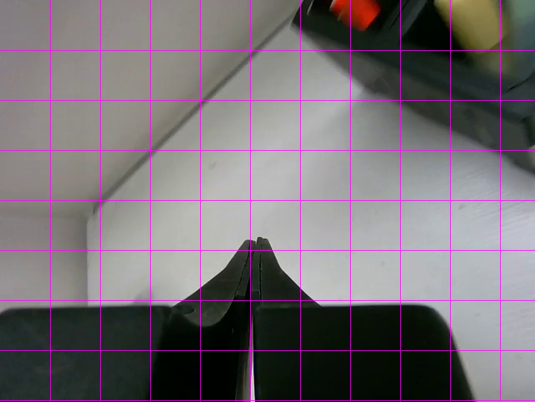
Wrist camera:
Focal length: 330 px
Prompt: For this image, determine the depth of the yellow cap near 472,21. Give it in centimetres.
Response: 18.9

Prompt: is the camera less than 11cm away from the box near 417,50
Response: no

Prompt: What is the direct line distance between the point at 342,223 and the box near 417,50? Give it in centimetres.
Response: 19.9

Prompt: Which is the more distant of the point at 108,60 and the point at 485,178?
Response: point at 108,60

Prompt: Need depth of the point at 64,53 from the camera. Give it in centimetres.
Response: 45.1

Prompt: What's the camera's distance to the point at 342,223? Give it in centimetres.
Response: 35.7

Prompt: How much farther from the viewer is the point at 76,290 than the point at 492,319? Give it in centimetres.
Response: 56.4

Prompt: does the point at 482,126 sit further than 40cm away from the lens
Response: no

